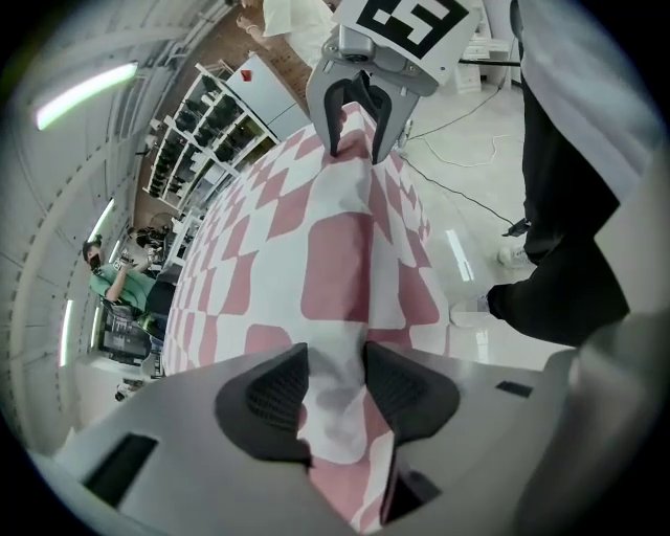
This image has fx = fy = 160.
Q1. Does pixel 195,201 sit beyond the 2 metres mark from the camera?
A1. yes

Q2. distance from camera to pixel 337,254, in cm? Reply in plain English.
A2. The camera is separated from pixel 337,254 by 12.0 centimetres.

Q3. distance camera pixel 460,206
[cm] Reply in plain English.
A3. The z-distance from the camera to pixel 460,206 is 77.8 centimetres.

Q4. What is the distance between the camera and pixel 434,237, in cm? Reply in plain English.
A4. The range from the camera to pixel 434,237 is 82.9 centimetres.

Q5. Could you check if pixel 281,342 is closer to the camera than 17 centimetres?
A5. yes

